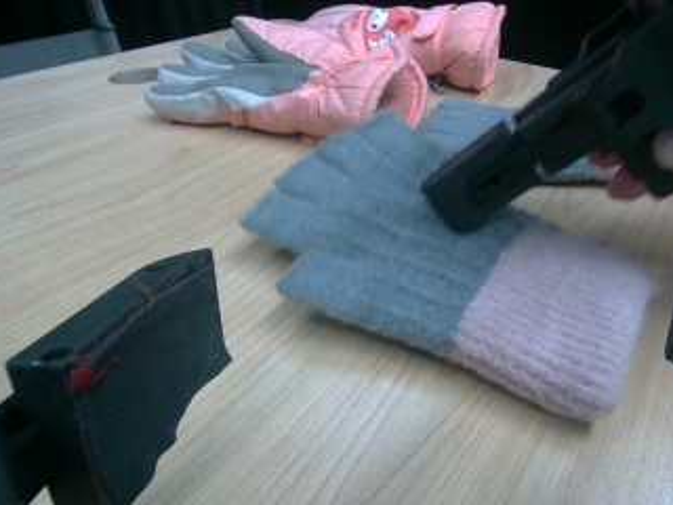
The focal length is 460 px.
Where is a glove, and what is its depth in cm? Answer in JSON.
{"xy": [507, 297], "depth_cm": 16.1}
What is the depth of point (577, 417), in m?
0.139
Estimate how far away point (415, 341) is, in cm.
15.7
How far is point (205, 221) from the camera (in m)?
0.227
